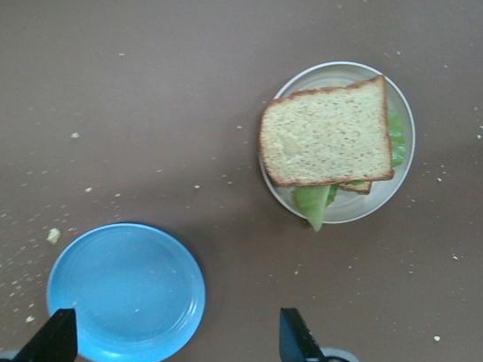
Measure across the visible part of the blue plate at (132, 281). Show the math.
Physical size ≈ 19.7 cm
Edges: (85, 234), (171, 355)
Size in the image = √((171 − 85)² + (355 − 234)²) = 148 px
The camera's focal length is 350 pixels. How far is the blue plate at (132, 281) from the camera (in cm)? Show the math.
Distance from the camera = focal length × physical size ÷ size in the image = 350 × 19.7 ÷ 148 = 46.6 cm
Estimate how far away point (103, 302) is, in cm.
45.6
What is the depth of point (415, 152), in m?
0.459
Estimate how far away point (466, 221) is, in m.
0.479
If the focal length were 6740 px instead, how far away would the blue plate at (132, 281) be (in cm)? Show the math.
Distance from the camera = focal length × physical size ÷ size in the image = 6740 × 19.7 ÷ 148 = 897.1 cm
